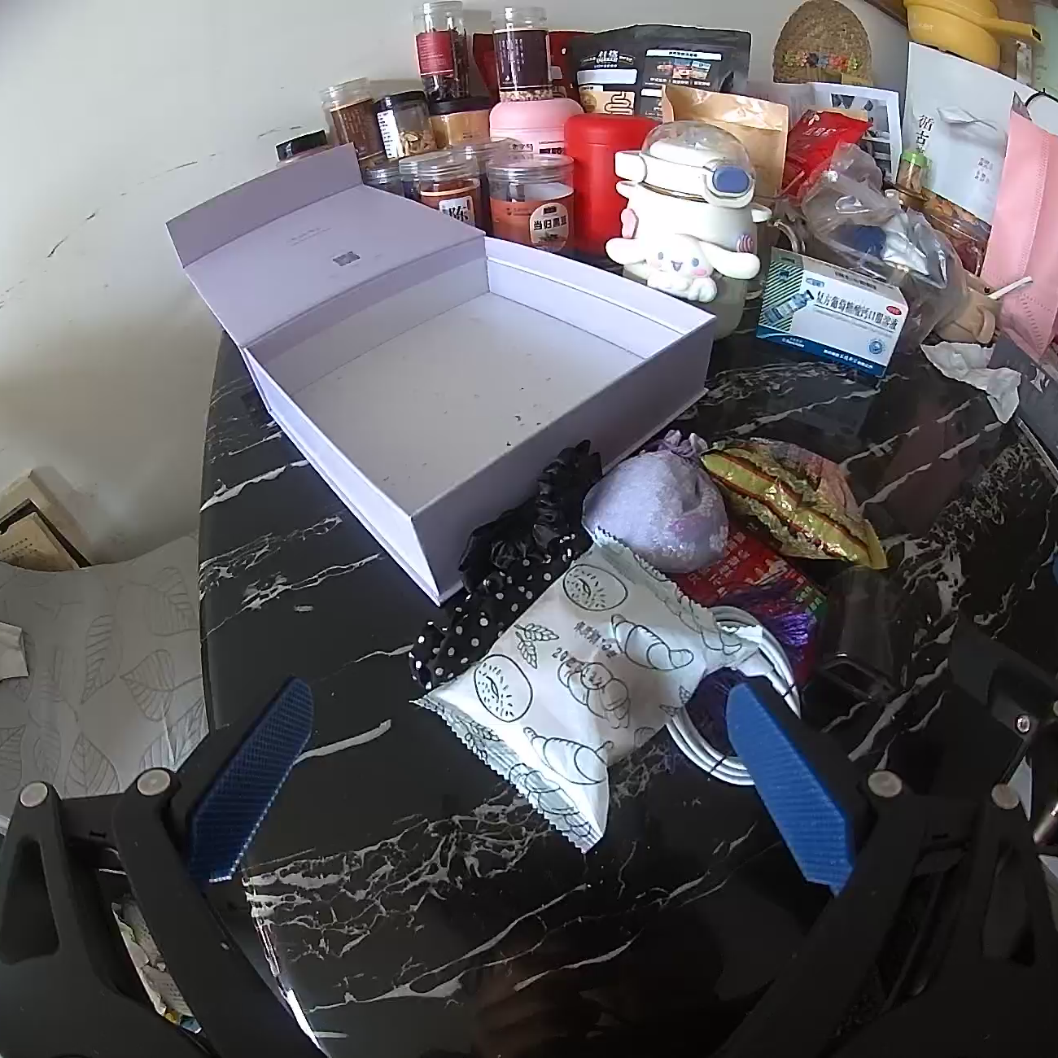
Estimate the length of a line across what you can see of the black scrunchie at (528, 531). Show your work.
Physical size ≈ 12.1 cm
Edge pixels: (411, 665), (602, 465)
Size in the image = √((602 - 411)² + (665 - 465)²) = 277 px
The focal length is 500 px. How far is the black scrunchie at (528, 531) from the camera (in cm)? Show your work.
Depth = focal length × physical size / size in the image = 500 × 12.1 / 277 = 21.8 cm
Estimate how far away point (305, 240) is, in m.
0.381
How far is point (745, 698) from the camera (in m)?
0.096
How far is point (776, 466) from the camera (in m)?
0.207
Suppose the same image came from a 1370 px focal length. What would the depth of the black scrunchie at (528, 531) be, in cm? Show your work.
Depth = focal length × physical size / size in the image = 1370 × 12.1 / 277 = 59.8 cm
